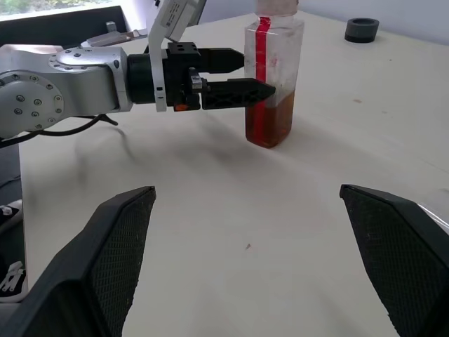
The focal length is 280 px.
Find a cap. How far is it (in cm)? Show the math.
Position in the image: (362, 28)
Endpoints: (346, 27), (376, 33)
Apparent span = √((376 − 346)² + (33 − 27)²) = 31 px
Real span ≈ 6.1 cm
Depth = focal length × real span ÷ apparent span = 280 × 6.1 ÷ 31 = 55.1 cm
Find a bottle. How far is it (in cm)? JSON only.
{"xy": [273, 38], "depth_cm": 26.2}
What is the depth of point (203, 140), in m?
0.359
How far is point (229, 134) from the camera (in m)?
0.365
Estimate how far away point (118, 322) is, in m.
0.069
